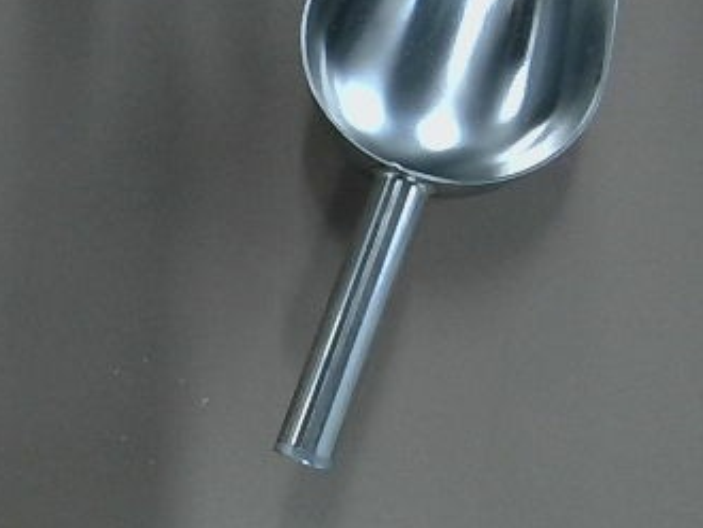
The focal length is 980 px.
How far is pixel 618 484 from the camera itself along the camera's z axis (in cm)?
35.4

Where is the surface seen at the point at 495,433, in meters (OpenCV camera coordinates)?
(0.050, 0.059, 0.353)

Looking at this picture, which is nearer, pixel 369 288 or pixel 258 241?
pixel 369 288

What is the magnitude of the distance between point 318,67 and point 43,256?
0.397ft

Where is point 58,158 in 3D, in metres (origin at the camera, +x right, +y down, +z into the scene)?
(-0.106, -0.038, 0.348)

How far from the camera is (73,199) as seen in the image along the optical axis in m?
0.348

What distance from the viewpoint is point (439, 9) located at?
1.106ft

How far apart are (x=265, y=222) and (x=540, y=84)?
4.06 inches

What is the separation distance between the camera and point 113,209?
349 mm

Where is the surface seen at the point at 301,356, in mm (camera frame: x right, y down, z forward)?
(-18, 33, 350)

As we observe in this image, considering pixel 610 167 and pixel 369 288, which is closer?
pixel 369 288

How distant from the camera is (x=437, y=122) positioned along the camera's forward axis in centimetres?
33.1

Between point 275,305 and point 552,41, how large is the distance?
12.8 centimetres

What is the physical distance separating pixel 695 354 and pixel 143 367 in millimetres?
193

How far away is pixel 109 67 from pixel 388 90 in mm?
103

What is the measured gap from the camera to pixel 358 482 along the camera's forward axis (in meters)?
0.349

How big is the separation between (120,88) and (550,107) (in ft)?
0.489

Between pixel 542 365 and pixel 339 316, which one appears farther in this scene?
pixel 542 365

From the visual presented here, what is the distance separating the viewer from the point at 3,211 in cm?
34.6

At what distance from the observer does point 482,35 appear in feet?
1.106

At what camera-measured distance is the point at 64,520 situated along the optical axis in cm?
34.1
